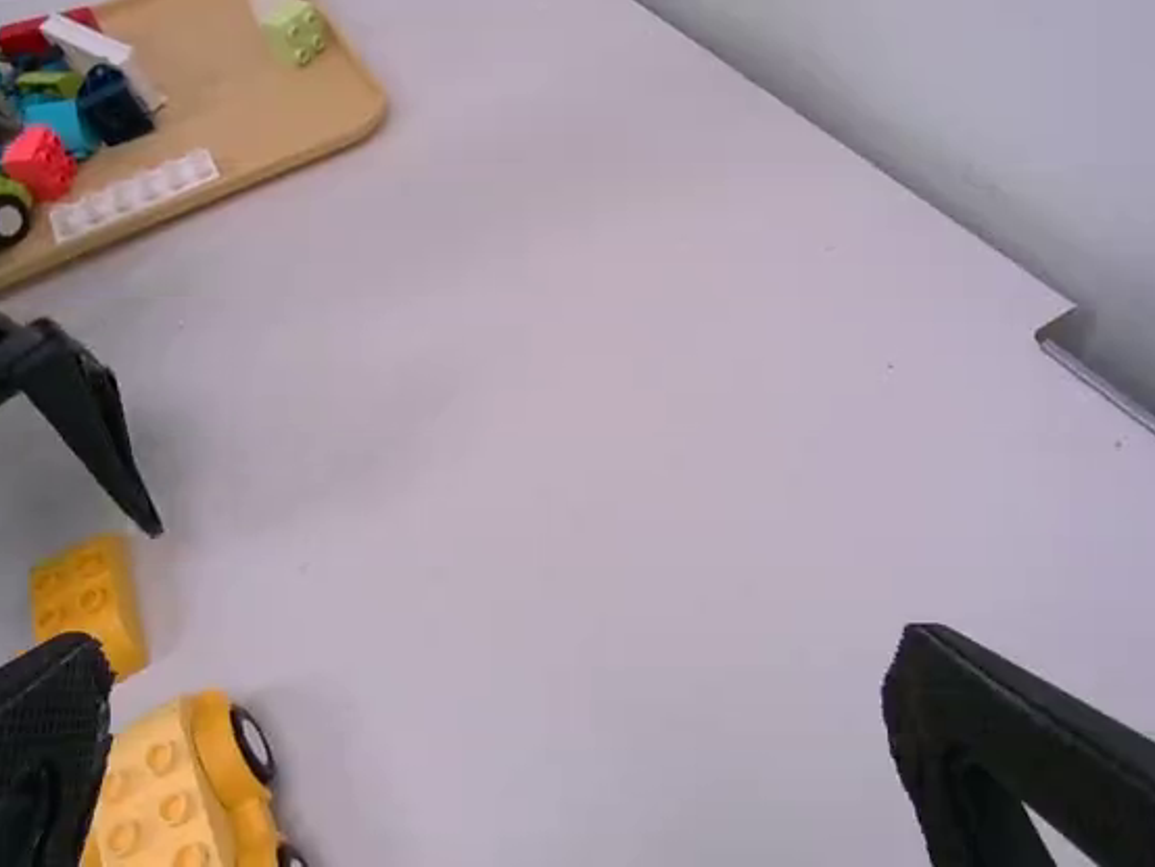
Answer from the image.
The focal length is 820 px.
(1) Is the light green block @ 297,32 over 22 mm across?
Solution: yes
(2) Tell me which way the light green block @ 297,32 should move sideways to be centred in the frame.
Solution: right
